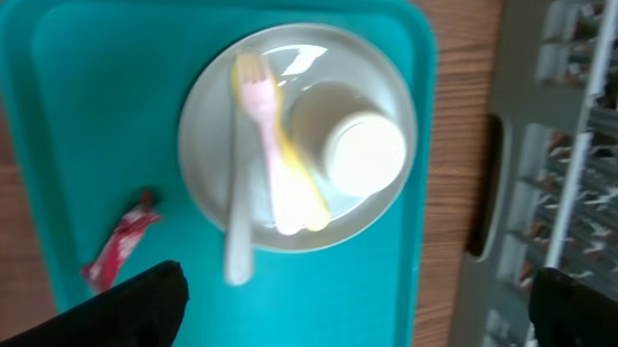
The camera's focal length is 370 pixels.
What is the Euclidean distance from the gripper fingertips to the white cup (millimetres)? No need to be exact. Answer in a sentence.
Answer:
From the end effector fingertips to the white cup it is 134 millimeters.
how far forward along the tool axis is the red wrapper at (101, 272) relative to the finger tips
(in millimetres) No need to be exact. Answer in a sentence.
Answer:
To be level with the red wrapper, the gripper must still advance 136 millimeters.
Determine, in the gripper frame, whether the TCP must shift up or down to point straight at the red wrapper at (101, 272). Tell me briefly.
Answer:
It's down.
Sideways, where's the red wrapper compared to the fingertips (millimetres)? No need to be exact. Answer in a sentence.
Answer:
The left/right gap between the gripper fingers and the red wrapper measures 197 millimeters to the left.
